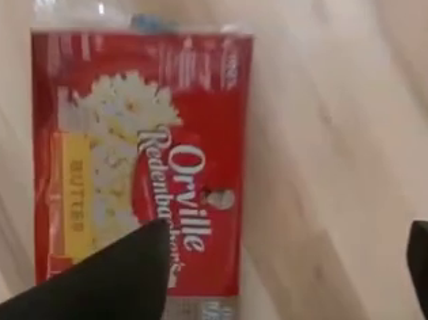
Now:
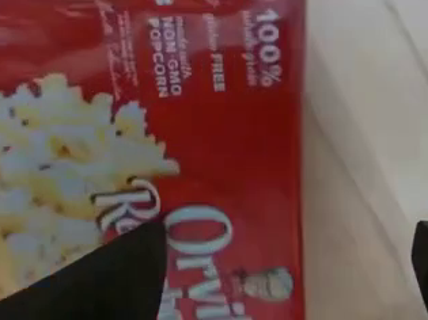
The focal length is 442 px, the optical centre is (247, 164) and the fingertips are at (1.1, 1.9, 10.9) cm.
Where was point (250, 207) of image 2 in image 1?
[215, 150]
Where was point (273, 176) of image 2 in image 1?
[229, 136]
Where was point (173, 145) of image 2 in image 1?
[181, 112]
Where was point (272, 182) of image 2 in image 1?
[228, 139]
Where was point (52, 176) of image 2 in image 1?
[121, 119]
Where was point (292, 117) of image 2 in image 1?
[240, 106]
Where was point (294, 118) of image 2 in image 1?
[241, 107]
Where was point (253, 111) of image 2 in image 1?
[221, 100]
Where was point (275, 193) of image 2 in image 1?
[229, 145]
